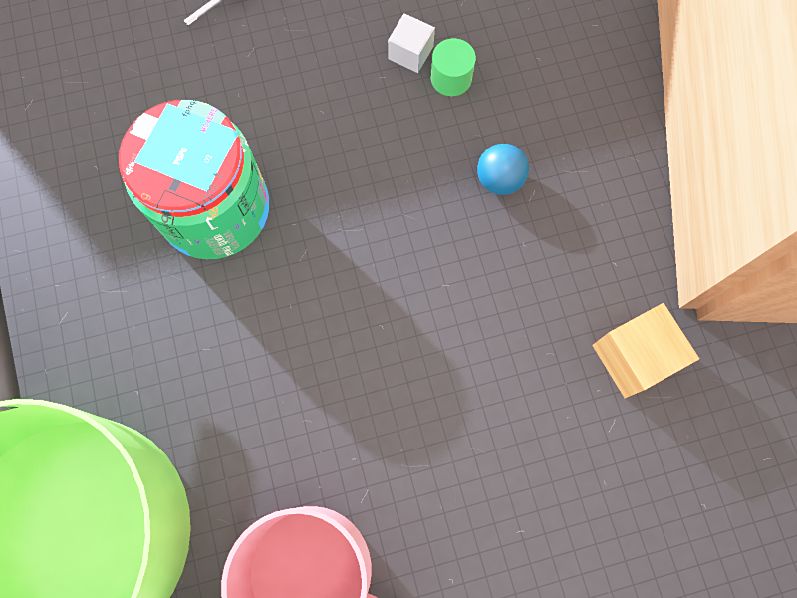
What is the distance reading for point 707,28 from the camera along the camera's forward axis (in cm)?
51.8

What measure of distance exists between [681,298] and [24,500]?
0.504 meters

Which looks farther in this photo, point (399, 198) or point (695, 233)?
point (399, 198)

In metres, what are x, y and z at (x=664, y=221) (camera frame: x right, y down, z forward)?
(0.211, -0.061, 0.578)

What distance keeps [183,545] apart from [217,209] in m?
0.232

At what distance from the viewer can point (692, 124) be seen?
0.540 meters

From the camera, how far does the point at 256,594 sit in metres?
0.502

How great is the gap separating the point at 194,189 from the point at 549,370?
286 millimetres

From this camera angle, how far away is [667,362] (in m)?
0.502

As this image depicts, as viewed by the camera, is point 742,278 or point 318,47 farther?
point 318,47

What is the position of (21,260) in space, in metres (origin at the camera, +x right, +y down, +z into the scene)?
(-0.295, -0.030, 0.569)

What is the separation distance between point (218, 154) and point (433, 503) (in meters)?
0.285

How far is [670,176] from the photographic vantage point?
582 mm

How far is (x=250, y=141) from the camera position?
0.596 meters

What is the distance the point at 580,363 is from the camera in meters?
0.548

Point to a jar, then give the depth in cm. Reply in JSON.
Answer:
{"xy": [194, 178], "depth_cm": 48.0}

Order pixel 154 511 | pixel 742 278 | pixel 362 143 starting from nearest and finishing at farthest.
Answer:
pixel 154 511
pixel 742 278
pixel 362 143

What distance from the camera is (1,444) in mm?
512

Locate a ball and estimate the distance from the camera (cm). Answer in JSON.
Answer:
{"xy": [503, 168], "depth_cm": 54.8}
